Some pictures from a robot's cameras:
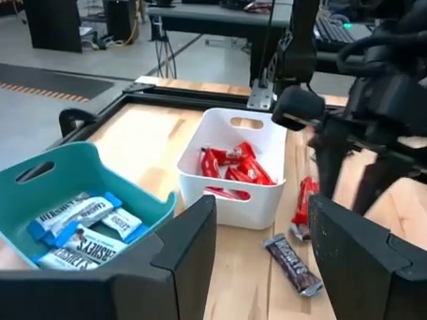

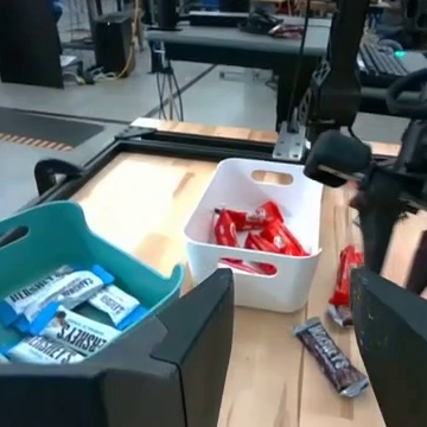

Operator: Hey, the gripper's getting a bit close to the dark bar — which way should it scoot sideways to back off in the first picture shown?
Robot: left
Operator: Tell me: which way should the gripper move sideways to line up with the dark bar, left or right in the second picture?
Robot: right
